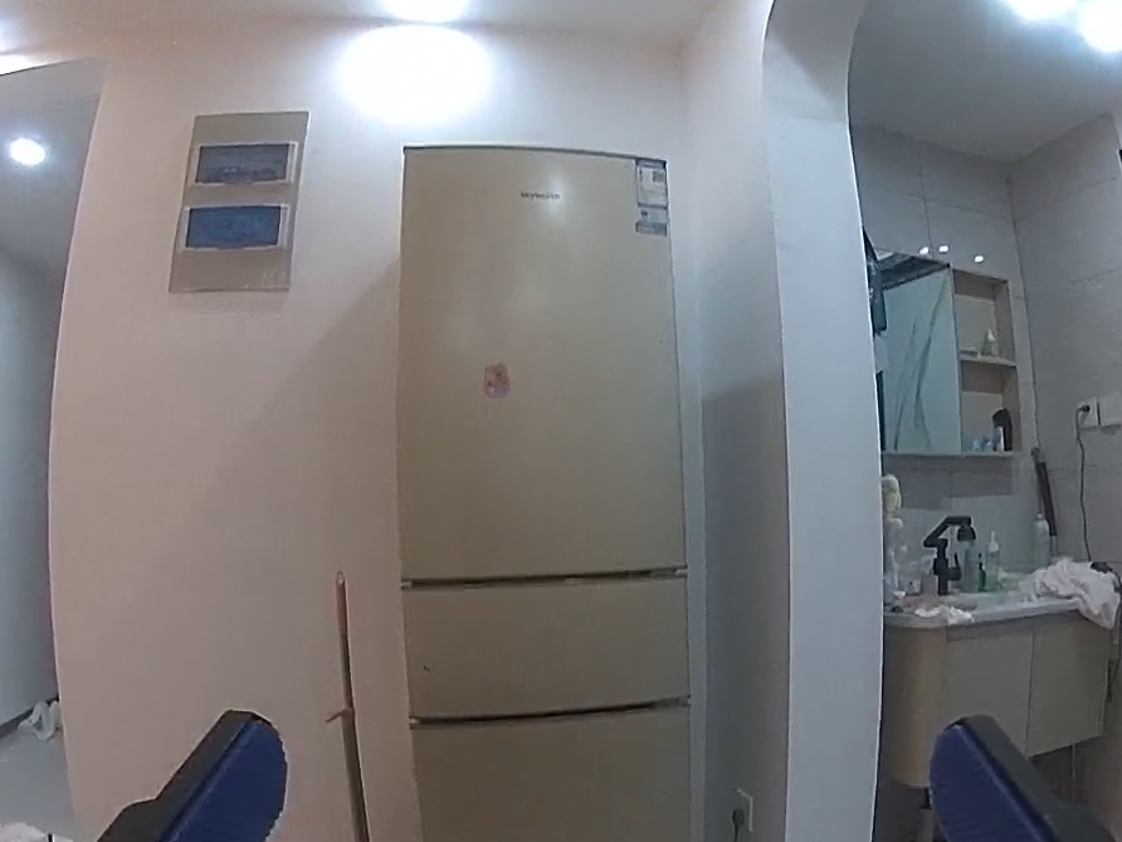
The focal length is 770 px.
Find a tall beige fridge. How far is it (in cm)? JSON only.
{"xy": [538, 395], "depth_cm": 137.3}
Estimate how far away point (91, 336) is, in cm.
161.4
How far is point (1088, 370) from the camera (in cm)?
207.3
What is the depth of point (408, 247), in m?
1.327
